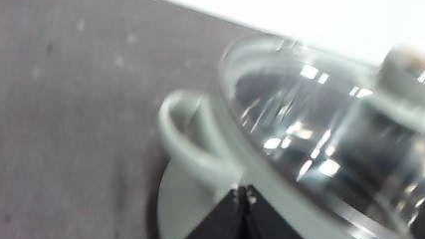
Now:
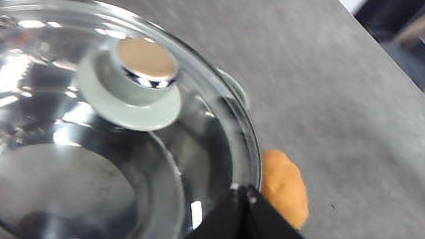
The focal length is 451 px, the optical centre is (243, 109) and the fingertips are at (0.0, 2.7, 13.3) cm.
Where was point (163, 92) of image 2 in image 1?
out of view
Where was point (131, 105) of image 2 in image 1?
[407, 101]
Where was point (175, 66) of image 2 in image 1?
out of view
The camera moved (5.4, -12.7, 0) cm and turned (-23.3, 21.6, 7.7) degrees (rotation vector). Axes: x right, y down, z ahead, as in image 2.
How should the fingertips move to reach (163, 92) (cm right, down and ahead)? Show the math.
Match in image 1: out of view, so can't triangulate
Depth ≈ 28.5 cm
Right of the camera = (x − centre x) × depth ÷ focal length = (163 − 243) × 28.5 ÷ 451 = -5.1 cm
Down from the camera = (y − centre y) × depth ÷ focal length = (92 − 109) × 28.5 ÷ 451 = -1.1 cm
From the fingertips = (right, down, depth) − fingertips = (-5.1, -1.1, 28.5) − (0.0, 2.7, 13.3) = (-5.1, -3.8, 15.2) cm
Would closing now pinch that exact spot? no
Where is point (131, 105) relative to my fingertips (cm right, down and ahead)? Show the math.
Match in image 1: (407, 101)
Lens distortion: small
Without the rotation = (407, 101) rotated by (23.3, -21.6, -7.7) degrees = (220, -102)
Parallax in y = -102 − 105 = -207 px
Pixels from centre = -102 − 109 = -211 px
Depth = (focal length × move down − pixels from centre × move ahead) ÷ parallax = (451 × (-12.7) − (-211) × 0) ÷ (-207) = (-5727.7 − 0) ÷ (-207) = -5727.7 ÷ (-207) = 27.7 cm
Right of the camera = (x − centre x) × depth ÷ focal length = (131 − 243) × 27.7 ÷ 451 = -6.9 cm
Down from the camera = (y − centre y) × depth ÷ focal length = (105 − 109) × 27.7 ÷ 451 = -0.2 cm
From the fingertips = (right, down, depth) − fingertips = (-6.9, -0.2, 27.7) − (0.0, 2.7, 13.3) = (-6.9, -2.9, 14.4) cm
Would closing now pinch that exact spot? no
